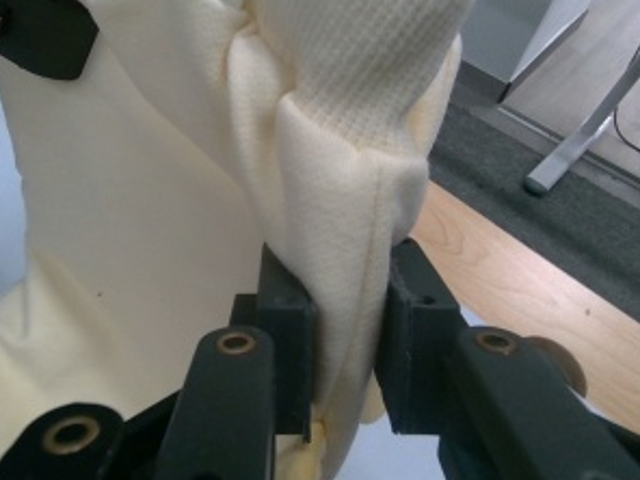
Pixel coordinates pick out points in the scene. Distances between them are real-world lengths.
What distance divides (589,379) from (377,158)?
30.9 cm

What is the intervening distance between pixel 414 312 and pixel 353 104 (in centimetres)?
3.2

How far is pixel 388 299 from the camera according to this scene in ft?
0.264

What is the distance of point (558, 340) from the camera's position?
1.067 feet

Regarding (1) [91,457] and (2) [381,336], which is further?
(2) [381,336]

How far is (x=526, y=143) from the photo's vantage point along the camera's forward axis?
144.1 centimetres

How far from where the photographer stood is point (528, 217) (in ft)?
4.143

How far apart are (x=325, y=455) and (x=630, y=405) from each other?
29.8 centimetres

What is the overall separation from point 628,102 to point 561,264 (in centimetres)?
86.0

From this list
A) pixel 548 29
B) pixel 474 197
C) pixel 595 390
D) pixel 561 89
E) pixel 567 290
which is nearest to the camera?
pixel 595 390

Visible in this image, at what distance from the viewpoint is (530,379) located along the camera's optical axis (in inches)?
2.44

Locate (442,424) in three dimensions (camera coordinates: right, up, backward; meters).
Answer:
(0.020, -0.030, -0.077)

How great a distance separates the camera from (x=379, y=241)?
7.4 centimetres

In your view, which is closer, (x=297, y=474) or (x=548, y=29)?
(x=297, y=474)

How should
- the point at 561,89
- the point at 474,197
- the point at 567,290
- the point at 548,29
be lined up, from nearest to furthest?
the point at 567,290, the point at 474,197, the point at 548,29, the point at 561,89

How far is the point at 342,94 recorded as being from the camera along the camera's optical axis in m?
0.068

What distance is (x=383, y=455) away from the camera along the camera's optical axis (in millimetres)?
241

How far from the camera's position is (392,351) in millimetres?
80

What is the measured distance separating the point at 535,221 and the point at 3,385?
4.174 ft

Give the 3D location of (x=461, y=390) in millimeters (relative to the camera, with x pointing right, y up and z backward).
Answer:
(20, -21, -67)

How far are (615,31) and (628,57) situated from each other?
192mm

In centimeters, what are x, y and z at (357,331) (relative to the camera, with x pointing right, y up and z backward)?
(0.6, -1.6, -8.1)

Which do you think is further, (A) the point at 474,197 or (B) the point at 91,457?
(A) the point at 474,197
